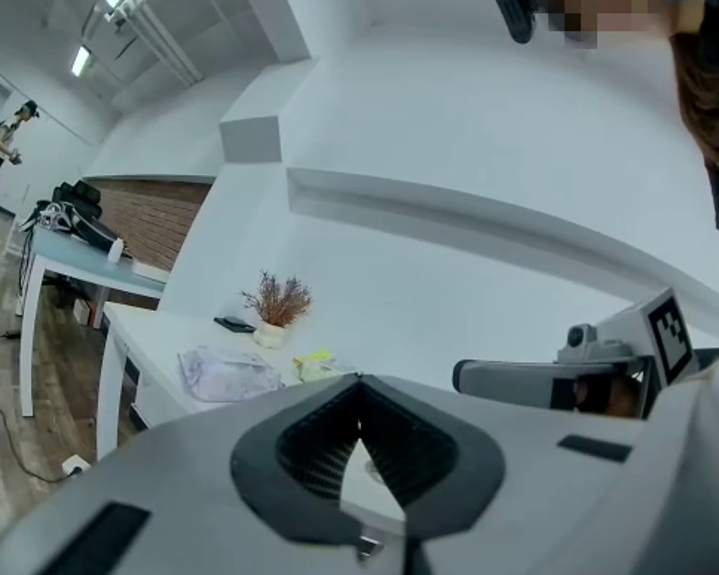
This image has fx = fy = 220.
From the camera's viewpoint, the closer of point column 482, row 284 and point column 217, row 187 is point column 482, row 284.
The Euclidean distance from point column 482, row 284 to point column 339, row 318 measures 21.8 inches.
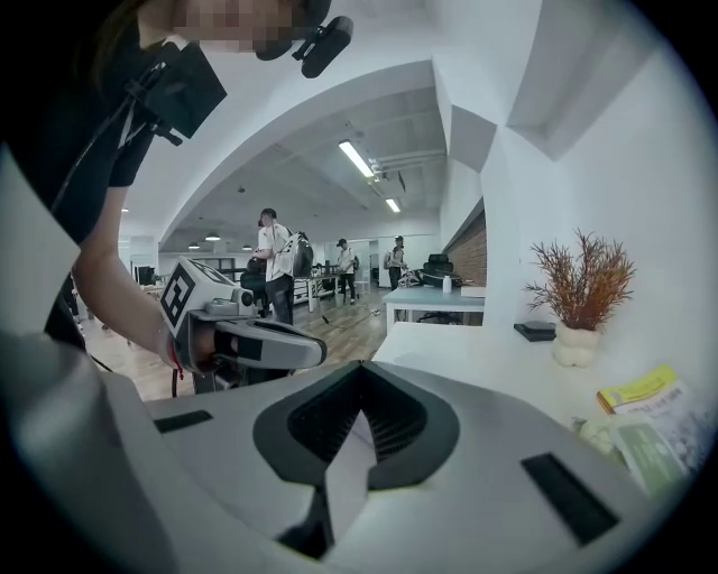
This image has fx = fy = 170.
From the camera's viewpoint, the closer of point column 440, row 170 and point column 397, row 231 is point column 440, row 170.
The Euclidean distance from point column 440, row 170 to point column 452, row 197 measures 51.3 inches.
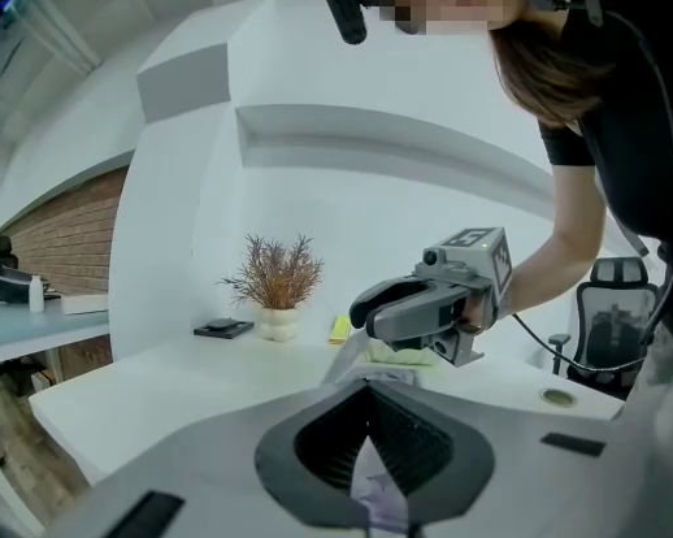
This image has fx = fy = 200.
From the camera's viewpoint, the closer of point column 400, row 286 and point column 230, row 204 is point column 400, row 286.
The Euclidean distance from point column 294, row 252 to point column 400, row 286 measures 13.0 inches.
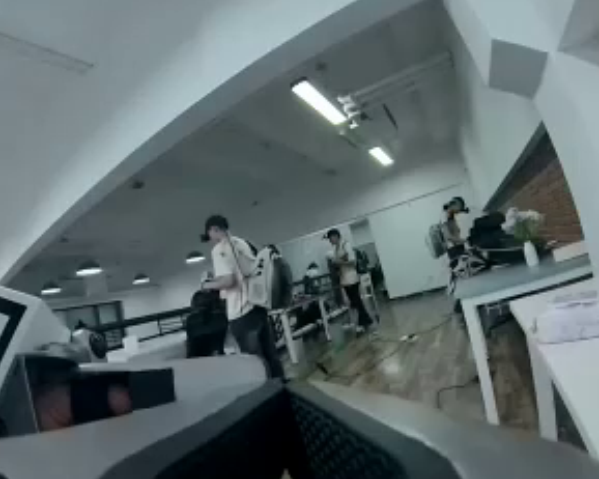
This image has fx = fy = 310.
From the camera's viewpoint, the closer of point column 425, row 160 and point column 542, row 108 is point column 542, row 108.
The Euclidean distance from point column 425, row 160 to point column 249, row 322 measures 153.4 inches.
